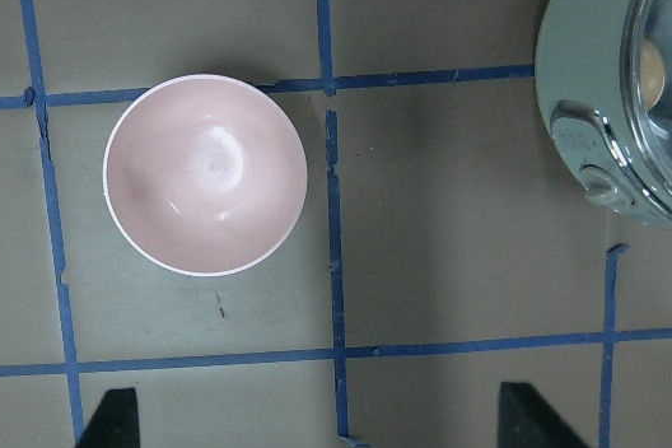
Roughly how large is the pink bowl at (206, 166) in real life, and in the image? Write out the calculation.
True size ≈ 14.9 cm
Opposite edges: (103, 175), (306, 175)
Apparent size = 306 - 103 = 203 px
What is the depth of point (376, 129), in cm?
49.0
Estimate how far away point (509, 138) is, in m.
0.491
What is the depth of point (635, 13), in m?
0.356
